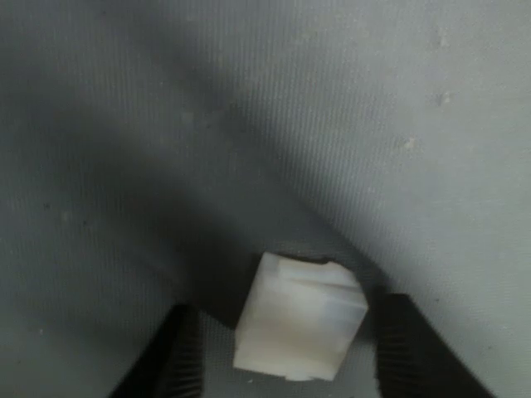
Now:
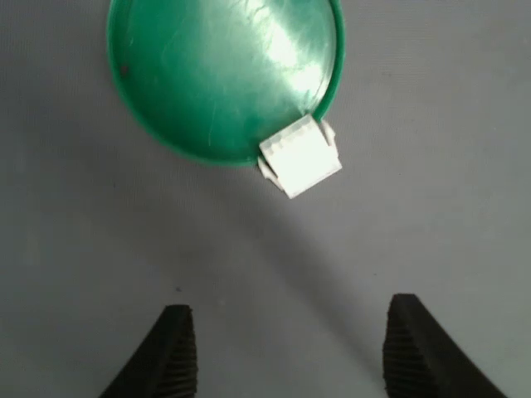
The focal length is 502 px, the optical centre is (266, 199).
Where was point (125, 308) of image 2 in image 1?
out of view
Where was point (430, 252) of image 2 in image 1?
out of view
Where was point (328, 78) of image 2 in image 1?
out of view
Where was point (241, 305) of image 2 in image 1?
out of view
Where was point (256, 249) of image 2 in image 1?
out of view
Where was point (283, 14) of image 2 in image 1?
out of view
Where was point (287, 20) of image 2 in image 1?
out of view
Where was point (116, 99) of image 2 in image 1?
out of view
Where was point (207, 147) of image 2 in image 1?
out of view
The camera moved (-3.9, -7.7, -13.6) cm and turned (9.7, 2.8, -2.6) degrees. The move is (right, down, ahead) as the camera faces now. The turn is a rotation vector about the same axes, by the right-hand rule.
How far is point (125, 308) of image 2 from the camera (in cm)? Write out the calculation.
In image 1: out of view, so can't triangulate
Estimated depth ≈ 21.3 cm
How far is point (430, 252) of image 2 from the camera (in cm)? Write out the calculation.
In image 1: out of view, so can't triangulate
Estimated depth ≈ 21.9 cm
